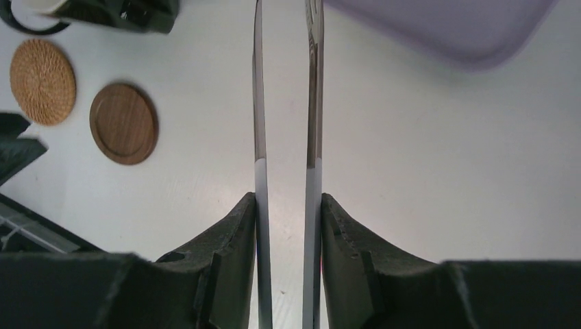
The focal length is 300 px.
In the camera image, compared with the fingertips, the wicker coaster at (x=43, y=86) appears higher.
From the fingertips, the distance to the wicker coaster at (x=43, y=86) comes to 36.8 cm.
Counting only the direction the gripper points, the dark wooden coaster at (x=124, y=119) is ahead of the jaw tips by 16.0 cm.
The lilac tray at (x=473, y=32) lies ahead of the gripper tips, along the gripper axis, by 13.4 cm.
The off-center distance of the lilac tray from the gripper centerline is 13.7 cm right.
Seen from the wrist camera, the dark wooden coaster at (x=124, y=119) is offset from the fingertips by 18.3 cm left.
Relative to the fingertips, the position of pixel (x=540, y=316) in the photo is lower.
